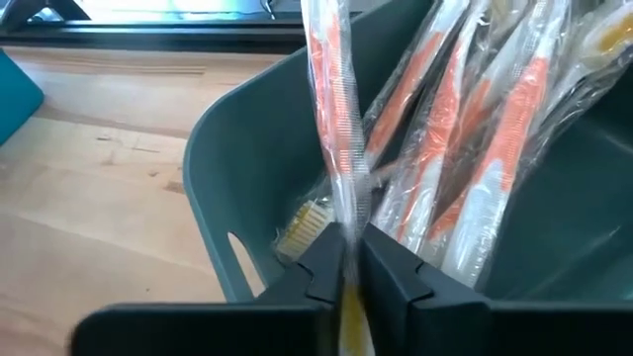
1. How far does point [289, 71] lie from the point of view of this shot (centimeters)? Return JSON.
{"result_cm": 14}
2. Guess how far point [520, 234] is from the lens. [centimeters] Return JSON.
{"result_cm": 16}
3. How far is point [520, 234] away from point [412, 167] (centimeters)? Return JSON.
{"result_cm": 8}
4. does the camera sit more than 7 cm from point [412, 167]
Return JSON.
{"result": true}
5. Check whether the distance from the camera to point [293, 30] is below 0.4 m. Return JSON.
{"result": true}
